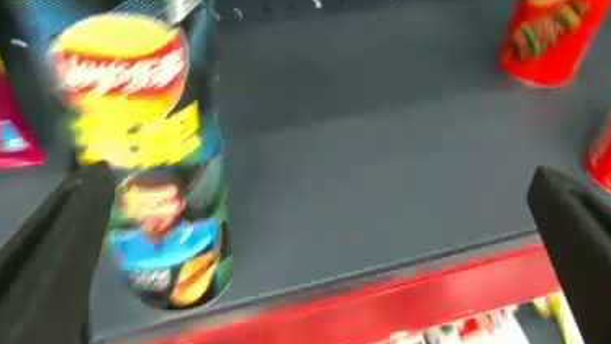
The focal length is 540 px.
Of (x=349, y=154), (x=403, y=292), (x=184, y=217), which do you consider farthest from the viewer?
(x=349, y=154)

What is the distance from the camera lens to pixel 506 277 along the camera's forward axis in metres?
0.333

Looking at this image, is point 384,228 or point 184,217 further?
point 384,228

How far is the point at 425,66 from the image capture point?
0.474m

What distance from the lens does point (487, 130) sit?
0.412 meters

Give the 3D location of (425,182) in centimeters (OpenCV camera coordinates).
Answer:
(8.3, 0.8, 36.8)

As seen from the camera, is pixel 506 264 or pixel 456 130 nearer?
pixel 506 264

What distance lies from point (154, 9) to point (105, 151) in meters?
0.064

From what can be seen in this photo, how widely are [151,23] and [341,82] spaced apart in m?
0.294

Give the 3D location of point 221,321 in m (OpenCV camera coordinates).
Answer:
(-0.045, 0.082, 0.282)

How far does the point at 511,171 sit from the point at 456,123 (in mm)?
60

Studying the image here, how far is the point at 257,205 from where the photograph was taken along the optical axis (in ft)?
1.132

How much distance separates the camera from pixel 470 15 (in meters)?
0.537

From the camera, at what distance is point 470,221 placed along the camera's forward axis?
34.3cm

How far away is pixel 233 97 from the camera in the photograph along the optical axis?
1.410 feet

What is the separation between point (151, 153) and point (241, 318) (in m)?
0.122

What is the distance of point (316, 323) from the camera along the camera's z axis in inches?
11.68

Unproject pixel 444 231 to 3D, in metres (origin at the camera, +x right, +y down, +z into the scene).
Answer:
(0.088, 0.039, 0.336)

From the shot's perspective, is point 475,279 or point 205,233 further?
point 475,279

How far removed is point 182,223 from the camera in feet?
0.775

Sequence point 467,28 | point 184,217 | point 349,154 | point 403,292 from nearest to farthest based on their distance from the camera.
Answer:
point 184,217
point 403,292
point 349,154
point 467,28

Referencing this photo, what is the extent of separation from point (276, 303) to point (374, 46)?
0.286m

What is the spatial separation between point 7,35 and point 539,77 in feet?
1.435
